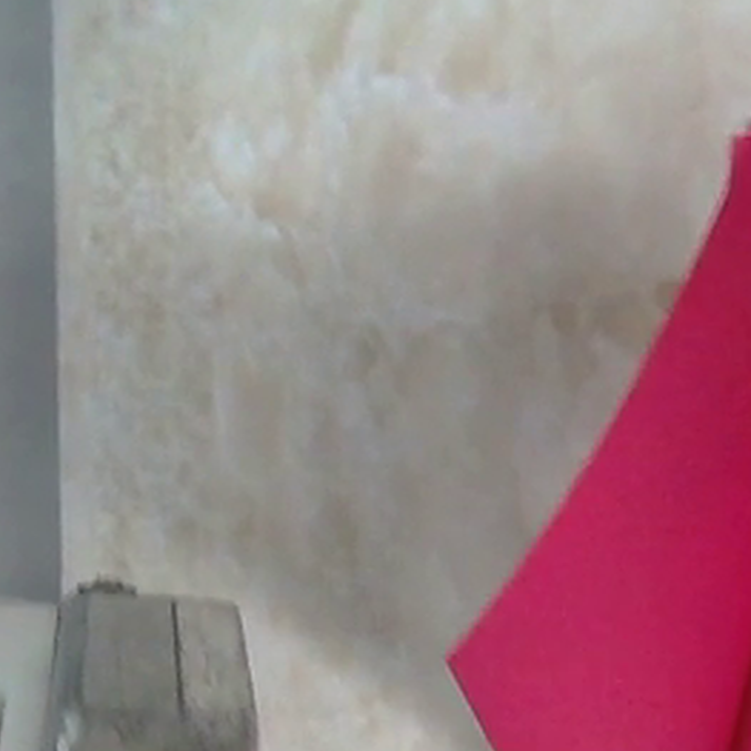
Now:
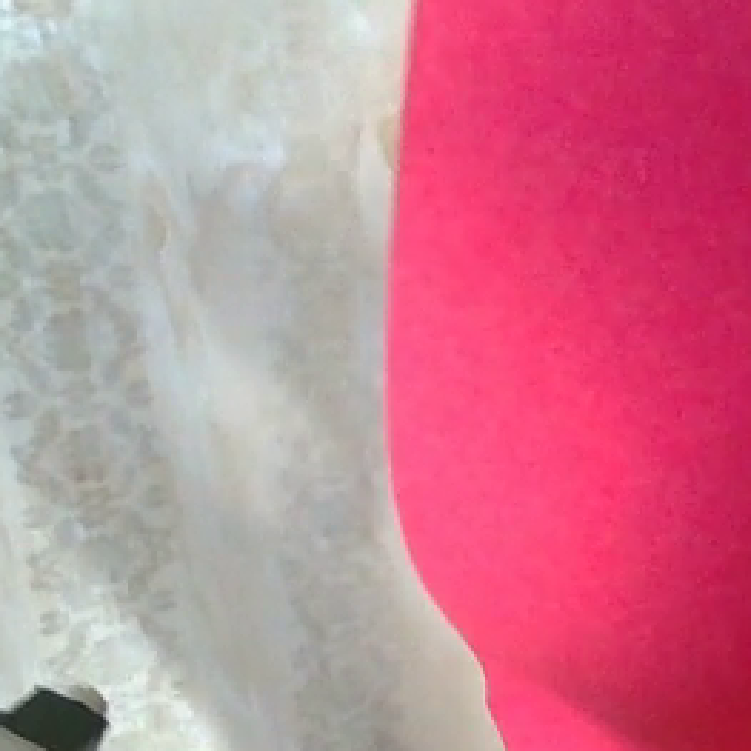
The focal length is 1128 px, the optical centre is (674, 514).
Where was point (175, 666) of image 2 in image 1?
[325, 645]
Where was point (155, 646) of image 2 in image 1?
[304, 636]
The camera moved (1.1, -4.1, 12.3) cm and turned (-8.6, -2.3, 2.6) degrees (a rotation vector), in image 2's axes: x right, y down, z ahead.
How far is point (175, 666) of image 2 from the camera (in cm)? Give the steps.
In image 1: (325, 645)
Lens distortion: small
Corrected for the turn = (325, 645) rotated by (8.6, 2.3, -2.6) degrees = (379, 489)
Disparity in x = 379 - 175 = 204 px
Pixels from centre = 379 - 674 = -295 px
Depth = (focal length * move right - pixels from centre * move ahead) / disparity = (1128 * 1.1 - (-295) * 12.3) / 204 = (1240.8 - (-3628.5)) / 204 = 4869.3 / 204 = 23.9 cm
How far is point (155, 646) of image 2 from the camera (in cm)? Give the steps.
In image 1: (304, 636)
Lens distortion: small
Corrected for the turn = (304, 636) rotated by (8.6, 2.3, -2.6) degrees = (358, 481)
Disparity in x = 358 - 155 = 203 px
Pixels from centre = 358 - 674 = -316 px
Depth = (focal length * move right - pixels from centre * move ahead) / disparity = (1128 * 1.1 - (-316) * 12.3) / 203 = (1240.8 - (-3886.8)) / 203 = 5127.6 / 203 = 25.3 cm
